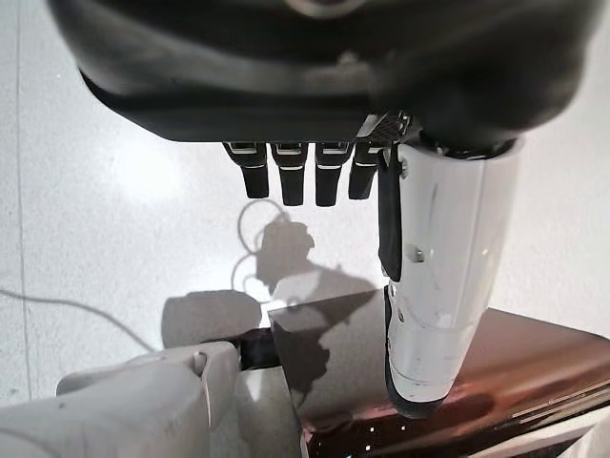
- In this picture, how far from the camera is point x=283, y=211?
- 57.3 centimetres
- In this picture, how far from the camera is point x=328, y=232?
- 57.6 centimetres
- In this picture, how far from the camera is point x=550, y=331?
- 25.8 centimetres
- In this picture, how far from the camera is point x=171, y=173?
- 55.5 centimetres
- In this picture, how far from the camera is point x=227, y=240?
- 54.3 centimetres
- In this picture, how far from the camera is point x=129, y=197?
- 53.4 centimetres
